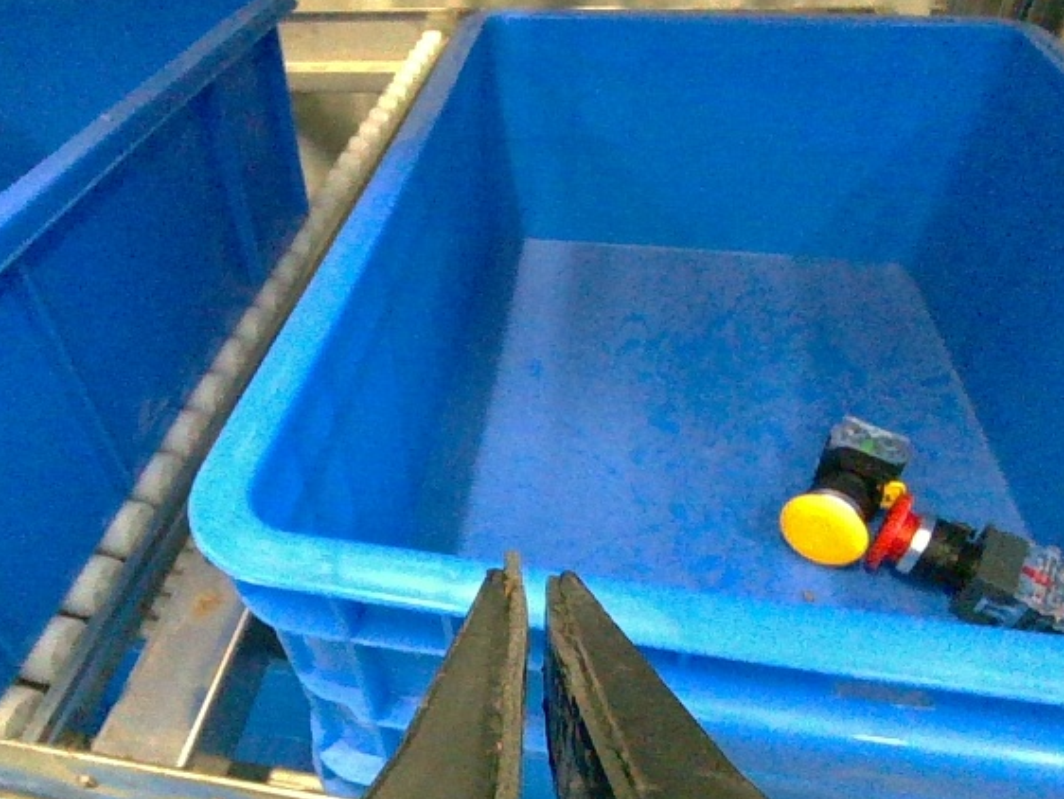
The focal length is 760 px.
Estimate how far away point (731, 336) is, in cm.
50.9
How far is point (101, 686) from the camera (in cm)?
37.0
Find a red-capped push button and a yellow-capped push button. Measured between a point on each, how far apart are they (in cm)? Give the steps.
Red-capped push button: at (904, 534), depth ≈ 33.8 cm
Yellow-capped push button: at (837, 514), depth ≈ 34.6 cm
Difference in the image plane ≈ 2.8 cm
Depth difference = 34.6 - 33.8 = 0.8 cm
Total distance = sqrt(difference in the image plane^2 + depth difference^2) = sqrt(2.8^2 + 0.8^2) = 2.9 cm
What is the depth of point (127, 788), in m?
0.30
